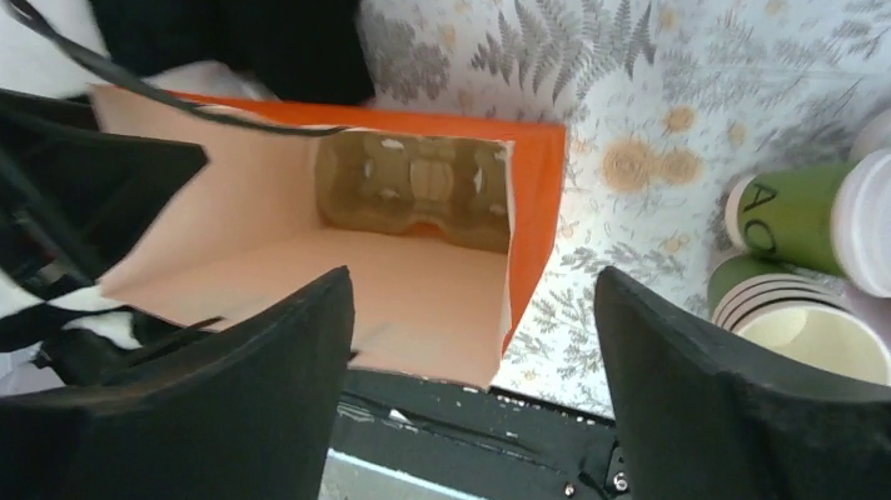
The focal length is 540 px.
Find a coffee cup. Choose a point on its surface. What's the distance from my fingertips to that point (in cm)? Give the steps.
Where the fingertips would meet: pixel (472, 276), depth ≈ 14.9 cm
Coffee cup: pixel (866, 219), depth ≈ 30.8 cm
Ahead = object depth − fingertip depth = 30.8 − 14.9 = 15.9 cm
Right of the fingertips ≈ 22.5 cm
Down from the fingertips ≈ -1.3 cm
Distance = √(ahead² + right² + down²) = √(15.9² + 22.5² + (-1.3)²) = 27.6 cm
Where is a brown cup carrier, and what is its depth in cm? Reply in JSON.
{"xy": [398, 181], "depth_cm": 47.1}
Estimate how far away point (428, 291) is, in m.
0.331
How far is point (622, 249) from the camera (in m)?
0.475
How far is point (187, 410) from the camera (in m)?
0.066
